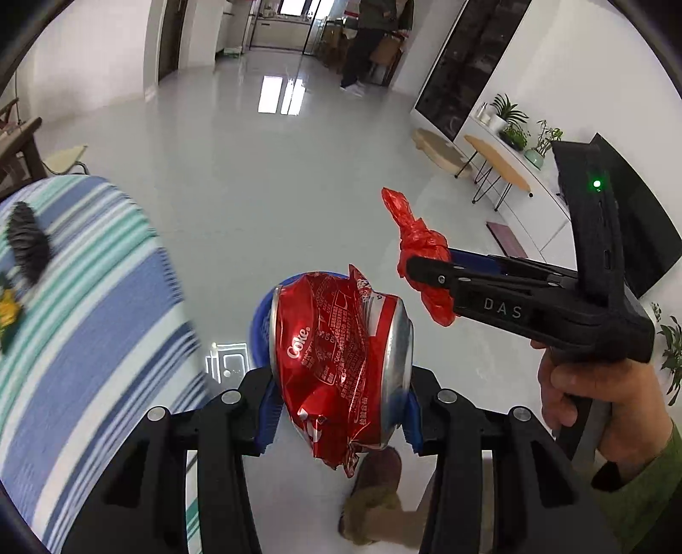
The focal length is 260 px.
[request] Which is closer to where the photo was taken from, point x=356, y=79 or point x=169, y=122?
[reply] It looks like point x=169, y=122 is nearer.
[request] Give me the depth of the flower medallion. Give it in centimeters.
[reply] I can't find the flower medallion in this picture.
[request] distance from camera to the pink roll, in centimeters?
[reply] I can't find the pink roll in this picture.
[request] Which is farther away in this picture, point x=516, y=250 or point x=389, y=367?
[reply] The more distant is point x=516, y=250.
[request] Depth estimate for the crushed red cola can, please. Give it in centimeters.
[reply] Maybe 8.7 cm.
